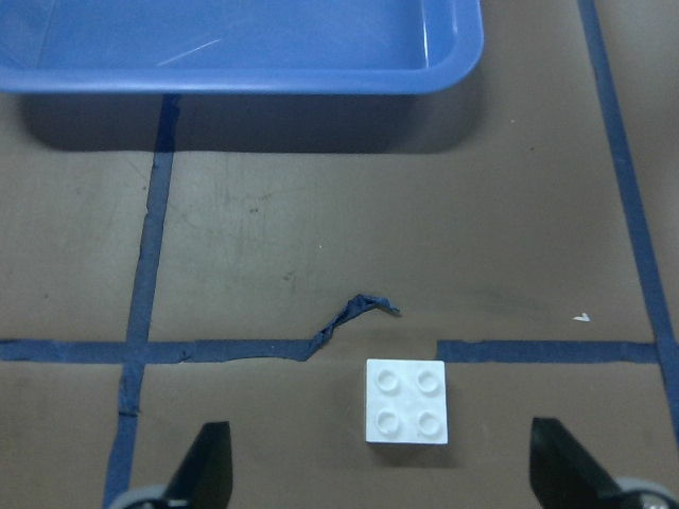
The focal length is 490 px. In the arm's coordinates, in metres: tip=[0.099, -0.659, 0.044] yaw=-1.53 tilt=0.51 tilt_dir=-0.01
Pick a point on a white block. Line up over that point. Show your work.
White block: pixel (404, 389)
Spot straight below the gripper: (370, 436)
Error right in the image ≈ 0.014 m
Error up in the image ≈ 0.017 m
Image right, in the arm's axes = (cos(yaw), sin(yaw)) = (cos(-1.53), sin(-1.53)) = (0.041, -0.999)
Image up, in the arm's axes = (-sin(yaw), cos(yaw)) = (0.999, 0.041)
Move = error right · image right + error up · image up = 0.014 · (0.041, -0.999) + 0.017 · (0.999, 0.041) = (0.018, -0.013) m
Goal = tip + move = (0.099, -0.659) + (0.018, -0.013) = (0.117, -0.672) m
Distance to move = √(0.018² + (-0.013)²) = 0.022 m
Already lined up (within 0.02 m)? 0.022 ≥ 0.02, so no
